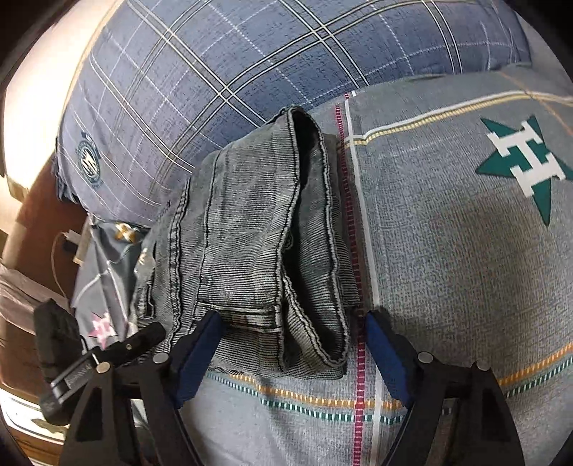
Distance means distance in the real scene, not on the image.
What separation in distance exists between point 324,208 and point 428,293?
75 mm

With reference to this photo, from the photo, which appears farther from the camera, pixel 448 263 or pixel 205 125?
pixel 205 125

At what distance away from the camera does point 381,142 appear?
0.539 feet

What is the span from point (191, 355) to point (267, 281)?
51 mm

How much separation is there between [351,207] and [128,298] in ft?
1.707

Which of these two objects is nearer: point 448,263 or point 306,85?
point 448,263

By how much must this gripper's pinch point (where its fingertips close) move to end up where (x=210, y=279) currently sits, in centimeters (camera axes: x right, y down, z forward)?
(-5.0, -1.9, 0.2)

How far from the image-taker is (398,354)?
0.243 feet

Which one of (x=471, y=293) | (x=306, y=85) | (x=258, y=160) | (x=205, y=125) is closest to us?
(x=471, y=293)

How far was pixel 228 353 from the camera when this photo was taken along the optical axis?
4.32 inches

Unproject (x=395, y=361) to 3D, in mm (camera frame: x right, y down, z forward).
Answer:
(43, 45, 74)

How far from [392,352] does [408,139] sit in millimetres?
163

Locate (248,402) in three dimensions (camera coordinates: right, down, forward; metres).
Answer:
(-0.031, 0.115, 0.136)

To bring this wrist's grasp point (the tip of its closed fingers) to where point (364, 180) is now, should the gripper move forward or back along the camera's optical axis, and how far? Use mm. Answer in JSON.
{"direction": "forward", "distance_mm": 29}

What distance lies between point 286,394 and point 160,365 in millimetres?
90

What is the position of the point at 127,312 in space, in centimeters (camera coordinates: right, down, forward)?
(-37.8, 14.4, 39.9)

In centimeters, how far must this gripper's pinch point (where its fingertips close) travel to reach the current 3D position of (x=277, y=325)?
3.0

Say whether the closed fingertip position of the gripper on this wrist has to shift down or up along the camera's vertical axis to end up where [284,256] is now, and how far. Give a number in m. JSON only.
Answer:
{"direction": "up", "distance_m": 0.033}

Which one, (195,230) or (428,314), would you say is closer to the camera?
(428,314)

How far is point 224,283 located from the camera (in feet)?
0.404

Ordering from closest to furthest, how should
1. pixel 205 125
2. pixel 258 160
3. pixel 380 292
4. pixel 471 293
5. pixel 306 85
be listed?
pixel 471 293 < pixel 380 292 < pixel 258 160 < pixel 306 85 < pixel 205 125

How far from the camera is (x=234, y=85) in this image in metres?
0.235

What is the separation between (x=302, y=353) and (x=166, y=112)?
15.14 inches

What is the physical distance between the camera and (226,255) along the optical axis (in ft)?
0.431

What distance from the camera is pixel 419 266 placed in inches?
4.33

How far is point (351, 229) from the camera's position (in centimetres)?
14.8

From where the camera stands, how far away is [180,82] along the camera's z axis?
22.9 centimetres
